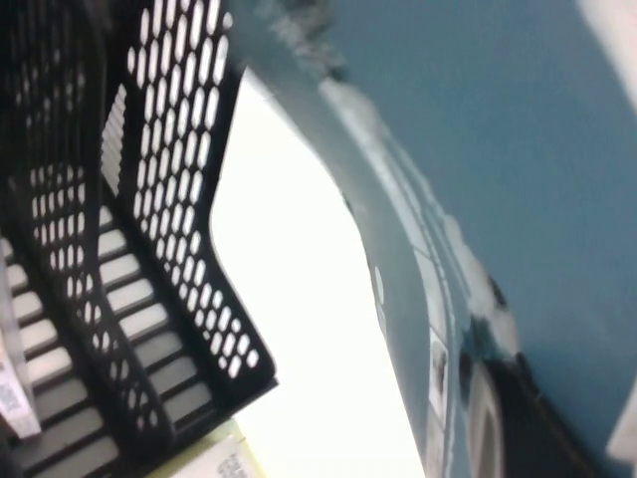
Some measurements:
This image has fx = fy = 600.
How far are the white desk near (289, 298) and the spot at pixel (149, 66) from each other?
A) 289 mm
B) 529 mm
A
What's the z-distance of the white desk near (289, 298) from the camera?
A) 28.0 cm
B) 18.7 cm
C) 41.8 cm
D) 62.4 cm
D
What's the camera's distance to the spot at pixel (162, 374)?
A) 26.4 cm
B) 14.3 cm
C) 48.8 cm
C
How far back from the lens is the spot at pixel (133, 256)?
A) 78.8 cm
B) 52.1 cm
B
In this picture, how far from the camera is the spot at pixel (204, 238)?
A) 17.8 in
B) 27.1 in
A
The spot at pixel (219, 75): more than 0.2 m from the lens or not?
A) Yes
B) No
A
